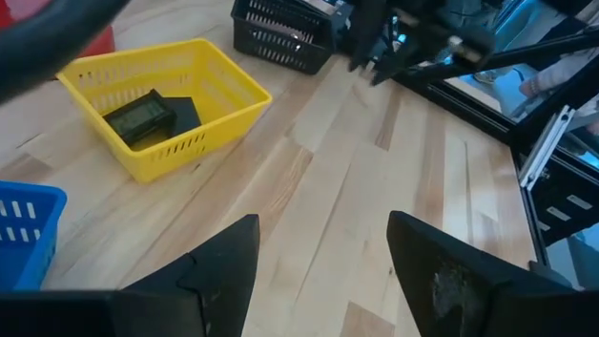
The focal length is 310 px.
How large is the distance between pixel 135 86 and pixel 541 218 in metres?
0.76

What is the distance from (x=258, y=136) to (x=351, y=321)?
0.21m

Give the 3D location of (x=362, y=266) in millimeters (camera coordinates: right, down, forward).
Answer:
(61, 95, 296)

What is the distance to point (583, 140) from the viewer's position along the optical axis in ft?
5.85

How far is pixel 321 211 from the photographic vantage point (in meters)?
0.32

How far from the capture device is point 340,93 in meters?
0.48

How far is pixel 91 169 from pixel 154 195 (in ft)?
0.18

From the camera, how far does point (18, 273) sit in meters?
0.20

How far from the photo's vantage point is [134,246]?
234 millimetres

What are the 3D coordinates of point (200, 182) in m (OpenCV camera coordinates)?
(-0.093, 0.014, 0.291)

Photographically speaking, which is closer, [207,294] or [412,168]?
[207,294]

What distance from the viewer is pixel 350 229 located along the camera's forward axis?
0.32 meters

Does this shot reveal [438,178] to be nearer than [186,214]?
No

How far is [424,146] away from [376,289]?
26.8cm

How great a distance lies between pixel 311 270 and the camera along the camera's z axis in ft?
0.90

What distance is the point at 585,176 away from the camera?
1.859 ft
